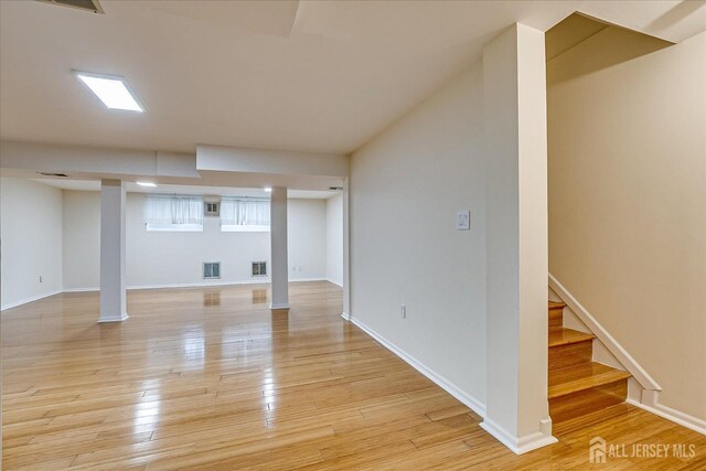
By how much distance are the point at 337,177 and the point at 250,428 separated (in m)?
3.08

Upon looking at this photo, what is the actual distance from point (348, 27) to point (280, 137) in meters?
1.98

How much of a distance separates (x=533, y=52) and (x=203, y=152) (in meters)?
3.39

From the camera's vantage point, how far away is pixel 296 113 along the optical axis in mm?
2805

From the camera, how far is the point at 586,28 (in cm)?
229

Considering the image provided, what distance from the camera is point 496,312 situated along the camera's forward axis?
179 centimetres

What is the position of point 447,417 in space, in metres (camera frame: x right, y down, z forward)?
(0.60, 1.16, 1.99)

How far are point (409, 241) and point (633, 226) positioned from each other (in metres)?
1.55

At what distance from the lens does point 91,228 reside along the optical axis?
270 inches

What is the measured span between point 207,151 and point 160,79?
1.54m

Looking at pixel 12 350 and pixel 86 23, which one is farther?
pixel 12 350

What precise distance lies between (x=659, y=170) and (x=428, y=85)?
5.20 ft

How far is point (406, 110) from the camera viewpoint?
2809 mm

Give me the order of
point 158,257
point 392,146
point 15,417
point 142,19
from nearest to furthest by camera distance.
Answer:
point 142,19, point 15,417, point 392,146, point 158,257

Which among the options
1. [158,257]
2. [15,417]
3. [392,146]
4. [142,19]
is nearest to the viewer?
[142,19]

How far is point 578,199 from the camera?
2.40 meters

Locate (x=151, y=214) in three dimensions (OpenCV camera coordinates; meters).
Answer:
(-4.60, -0.48, 7.16)

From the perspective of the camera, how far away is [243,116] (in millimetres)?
2857

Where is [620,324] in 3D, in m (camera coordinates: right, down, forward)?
(1.86, 0.62, 2.17)

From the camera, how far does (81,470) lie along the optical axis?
1.56m

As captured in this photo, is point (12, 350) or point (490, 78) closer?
point (490, 78)

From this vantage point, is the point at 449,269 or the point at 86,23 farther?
the point at 449,269

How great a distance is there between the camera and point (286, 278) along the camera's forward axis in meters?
5.14
